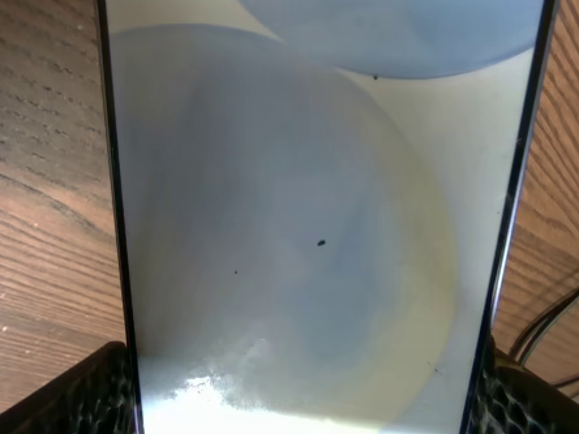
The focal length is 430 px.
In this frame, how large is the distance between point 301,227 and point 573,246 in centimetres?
23.9

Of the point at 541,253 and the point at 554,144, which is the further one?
the point at 541,253

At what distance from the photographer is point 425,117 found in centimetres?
7.2

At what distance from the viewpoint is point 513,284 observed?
261 millimetres

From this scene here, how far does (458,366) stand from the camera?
8.5 centimetres

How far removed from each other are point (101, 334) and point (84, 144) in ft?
0.353

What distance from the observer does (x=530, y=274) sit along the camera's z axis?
25.7 centimetres

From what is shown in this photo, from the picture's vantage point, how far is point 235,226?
0.083 metres

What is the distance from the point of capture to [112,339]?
0.216 m

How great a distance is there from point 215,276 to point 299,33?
48mm

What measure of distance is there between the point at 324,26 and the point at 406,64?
0.59 inches

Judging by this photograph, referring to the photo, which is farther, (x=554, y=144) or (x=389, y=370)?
(x=554, y=144)

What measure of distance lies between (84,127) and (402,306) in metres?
0.119

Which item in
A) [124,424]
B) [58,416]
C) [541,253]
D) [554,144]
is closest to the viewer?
[58,416]

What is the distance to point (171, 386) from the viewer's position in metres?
0.095

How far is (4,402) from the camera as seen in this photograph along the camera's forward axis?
231 mm

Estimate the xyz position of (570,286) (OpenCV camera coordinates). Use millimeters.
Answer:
(192, 47, 278)

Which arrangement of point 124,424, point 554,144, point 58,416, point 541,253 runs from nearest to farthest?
point 58,416 < point 124,424 < point 554,144 < point 541,253

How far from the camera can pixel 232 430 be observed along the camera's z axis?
97 millimetres

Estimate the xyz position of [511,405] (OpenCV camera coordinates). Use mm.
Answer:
(40, 34, 75)

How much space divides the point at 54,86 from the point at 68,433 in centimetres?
10.6

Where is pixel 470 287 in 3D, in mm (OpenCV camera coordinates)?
(35, 14, 80)

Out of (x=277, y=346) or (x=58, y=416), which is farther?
(x=277, y=346)
